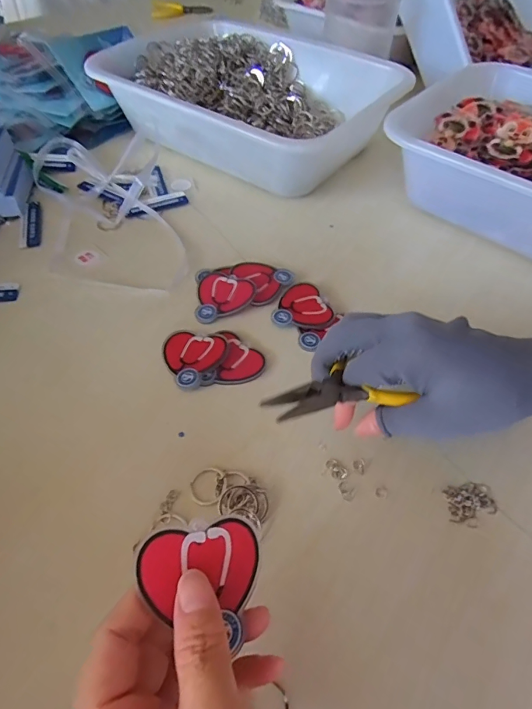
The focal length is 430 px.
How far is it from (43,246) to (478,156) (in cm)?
44.2

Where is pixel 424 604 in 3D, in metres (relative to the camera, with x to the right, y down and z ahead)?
(0.088, 0.140, 0.241)

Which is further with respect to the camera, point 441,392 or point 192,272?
point 192,272

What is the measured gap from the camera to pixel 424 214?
45.9 centimetres

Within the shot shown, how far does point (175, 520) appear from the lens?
0.27m

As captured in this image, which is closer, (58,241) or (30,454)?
(30,454)

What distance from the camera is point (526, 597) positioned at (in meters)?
0.24

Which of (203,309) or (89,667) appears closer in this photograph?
(89,667)

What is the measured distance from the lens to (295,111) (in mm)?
544

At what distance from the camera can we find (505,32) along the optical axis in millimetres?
650

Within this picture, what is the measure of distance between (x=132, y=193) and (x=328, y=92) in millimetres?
316

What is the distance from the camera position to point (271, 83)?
0.56 m

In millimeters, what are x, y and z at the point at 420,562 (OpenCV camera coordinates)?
(91, 122, 253)

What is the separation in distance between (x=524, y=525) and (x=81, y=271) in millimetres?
398

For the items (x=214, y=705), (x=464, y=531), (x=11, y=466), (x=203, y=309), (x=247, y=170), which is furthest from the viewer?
(x=247, y=170)

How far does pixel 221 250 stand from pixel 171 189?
4.82 inches

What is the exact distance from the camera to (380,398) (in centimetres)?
24.9

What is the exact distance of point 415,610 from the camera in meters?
0.24

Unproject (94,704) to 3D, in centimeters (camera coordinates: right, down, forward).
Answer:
(-5.6, 11.4, 14.1)

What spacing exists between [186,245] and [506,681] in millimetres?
398

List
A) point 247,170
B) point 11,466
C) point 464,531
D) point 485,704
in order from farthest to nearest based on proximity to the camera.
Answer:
point 247,170
point 11,466
point 464,531
point 485,704

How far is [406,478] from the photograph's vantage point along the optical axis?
0.28 metres
